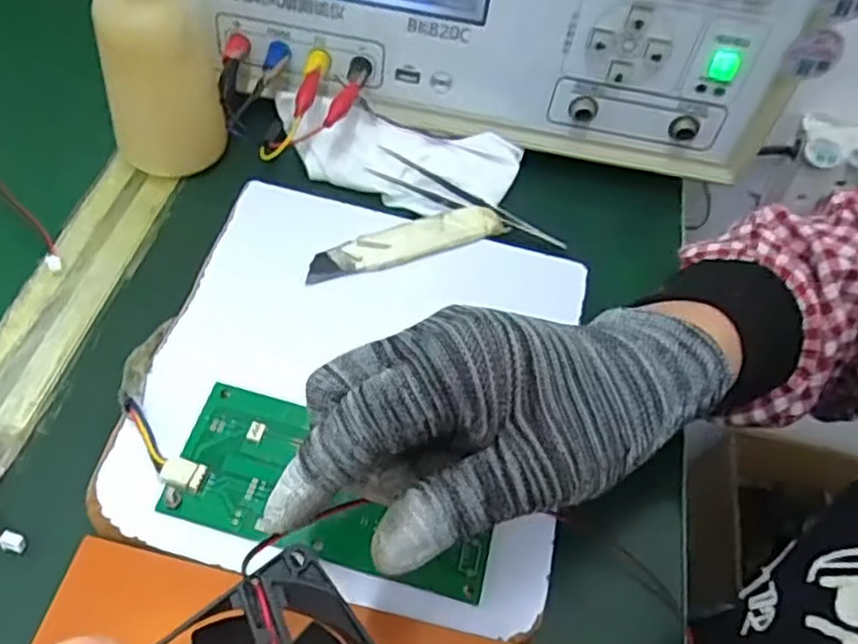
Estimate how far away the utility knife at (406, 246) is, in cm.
38.3
